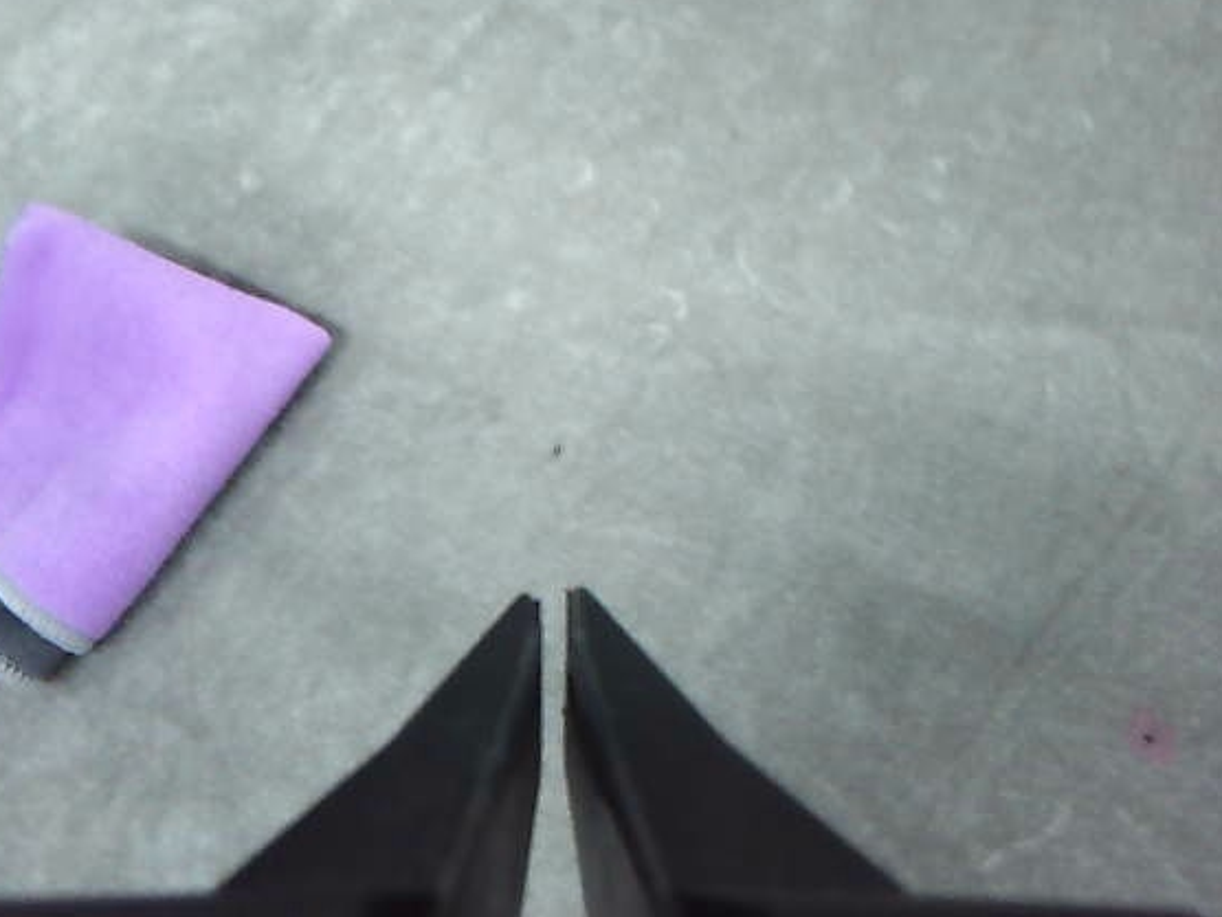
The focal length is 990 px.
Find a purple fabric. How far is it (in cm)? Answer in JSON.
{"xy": [128, 374], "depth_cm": 31.0}
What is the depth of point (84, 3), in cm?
45.8
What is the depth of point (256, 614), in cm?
28.7
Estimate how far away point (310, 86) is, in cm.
39.2
